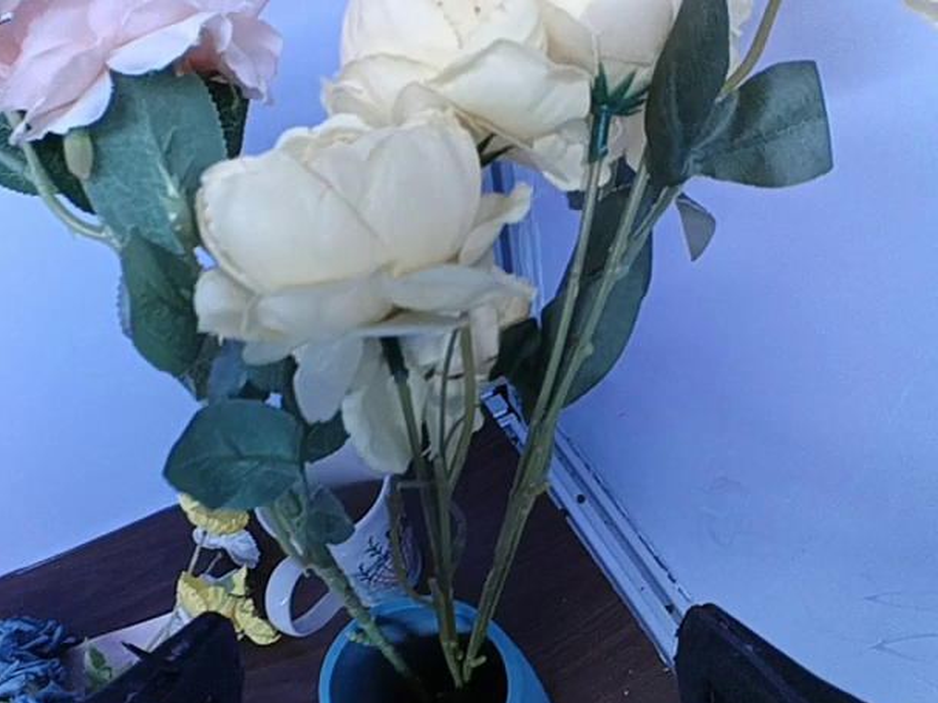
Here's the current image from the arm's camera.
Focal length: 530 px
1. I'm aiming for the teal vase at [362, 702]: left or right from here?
left
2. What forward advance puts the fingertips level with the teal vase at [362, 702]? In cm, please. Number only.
4.2
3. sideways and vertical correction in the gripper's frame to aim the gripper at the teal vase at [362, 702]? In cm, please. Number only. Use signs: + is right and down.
(-3.5, 9.5)
